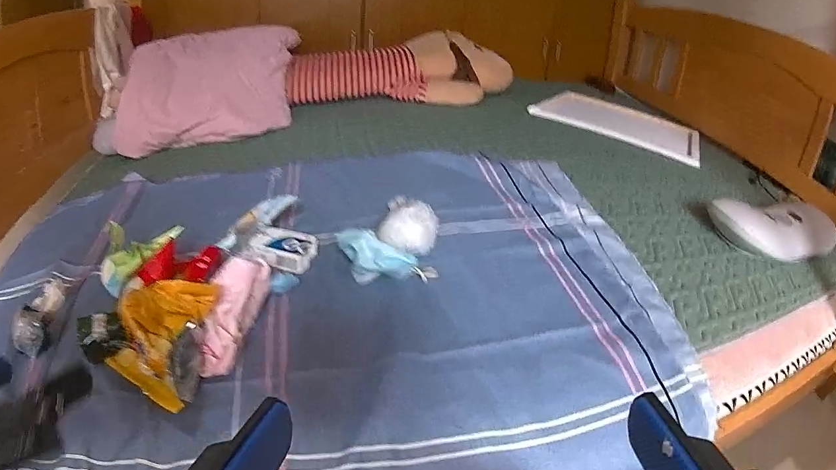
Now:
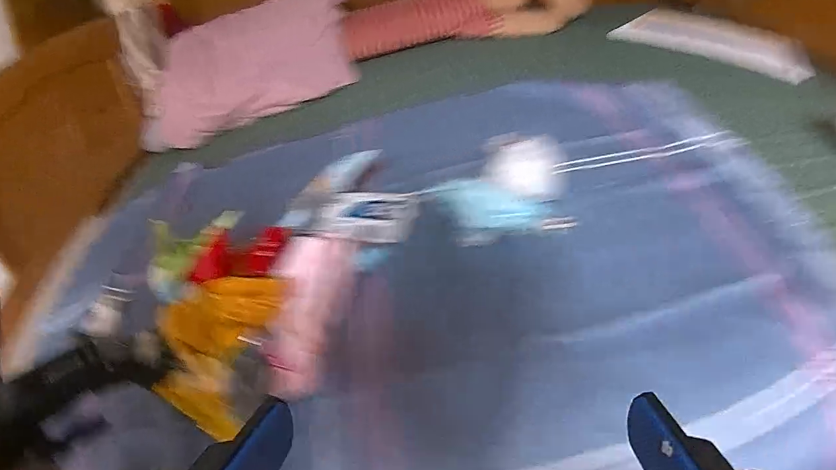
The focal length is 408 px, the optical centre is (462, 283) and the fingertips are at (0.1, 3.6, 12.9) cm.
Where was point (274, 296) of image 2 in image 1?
[211, 298]
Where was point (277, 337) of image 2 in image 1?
[208, 331]
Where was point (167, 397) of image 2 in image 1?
[114, 367]
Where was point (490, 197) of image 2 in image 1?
[381, 247]
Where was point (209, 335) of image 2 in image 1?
[159, 321]
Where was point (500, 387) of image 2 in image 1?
[370, 386]
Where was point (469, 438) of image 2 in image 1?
[342, 420]
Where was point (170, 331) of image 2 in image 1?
[127, 314]
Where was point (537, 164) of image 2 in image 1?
[422, 224]
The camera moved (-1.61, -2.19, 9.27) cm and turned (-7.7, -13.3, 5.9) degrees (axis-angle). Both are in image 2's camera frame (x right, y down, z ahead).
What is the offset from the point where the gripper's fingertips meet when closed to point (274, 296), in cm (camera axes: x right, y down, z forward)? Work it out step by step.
Match in image 1: (211, 298)
Lens distortion: too large to triangulate
Estimated depth ≈ 26.0 cm
Right of the camera ≈ -13.0 cm
Down from the camera ≈ 0.9 cm
From the fingertips = (right, down, depth) − fingertips = (-13.0, 0.9, 26.0) − (0.1, 3.6, 12.9) = (-13.1, -2.7, 13.1) cm
Between the fingers? no
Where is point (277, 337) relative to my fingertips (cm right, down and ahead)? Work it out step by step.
Match in image 1: (208, 331)
Lens distortion: too large to triangulate
Estimated depth ≈ 25.6 cm
Right of the camera ≈ -12.7 cm
Down from the camera ≈ 3.8 cm
From the fingertips = (right, down, depth) − fingertips = (-12.7, 3.8, 25.6) − (0.1, 3.6, 12.9) = (-12.8, 0.2, 12.7) cm
Between the fingers? no
